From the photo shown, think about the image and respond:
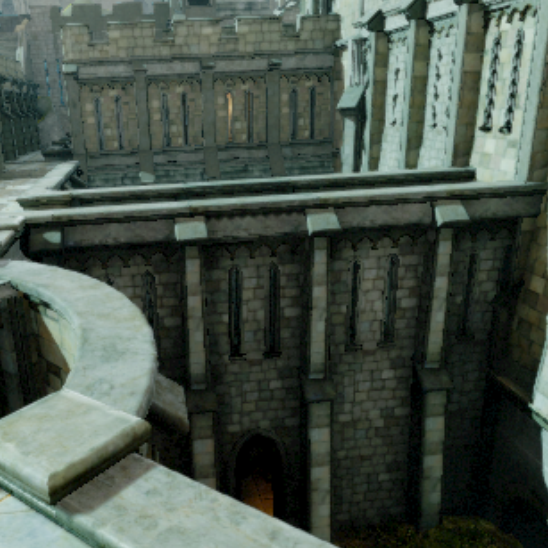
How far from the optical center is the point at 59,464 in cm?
341

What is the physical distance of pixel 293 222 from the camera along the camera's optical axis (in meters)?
14.5

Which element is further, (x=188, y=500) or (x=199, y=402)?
(x=199, y=402)

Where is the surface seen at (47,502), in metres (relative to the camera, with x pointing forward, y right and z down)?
(3.28, -1.40, 1.41)

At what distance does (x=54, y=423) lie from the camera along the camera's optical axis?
387 cm

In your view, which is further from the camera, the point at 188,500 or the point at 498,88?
the point at 498,88

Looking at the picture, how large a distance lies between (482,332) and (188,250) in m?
8.74

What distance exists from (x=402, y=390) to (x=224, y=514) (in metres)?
14.0

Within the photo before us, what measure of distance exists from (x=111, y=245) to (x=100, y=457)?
34.6 ft

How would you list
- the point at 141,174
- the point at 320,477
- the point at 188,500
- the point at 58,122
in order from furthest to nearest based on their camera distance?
the point at 58,122, the point at 141,174, the point at 320,477, the point at 188,500

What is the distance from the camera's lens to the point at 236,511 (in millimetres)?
3412

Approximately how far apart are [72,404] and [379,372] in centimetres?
1318

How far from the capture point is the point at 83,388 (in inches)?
195

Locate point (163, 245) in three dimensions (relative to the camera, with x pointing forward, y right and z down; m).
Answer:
(13.97, -2.81, -0.68)

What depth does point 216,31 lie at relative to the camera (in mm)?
27379

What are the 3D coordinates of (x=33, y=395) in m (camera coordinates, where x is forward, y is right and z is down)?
(8.57, -3.87, 1.95)

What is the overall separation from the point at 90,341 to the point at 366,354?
1132 cm

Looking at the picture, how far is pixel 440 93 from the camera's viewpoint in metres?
20.6

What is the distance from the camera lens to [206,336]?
1443cm

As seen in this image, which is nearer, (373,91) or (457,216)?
(457,216)

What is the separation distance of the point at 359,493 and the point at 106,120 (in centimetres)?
2036

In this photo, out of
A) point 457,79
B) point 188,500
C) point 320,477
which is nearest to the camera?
point 188,500

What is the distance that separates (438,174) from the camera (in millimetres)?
18414
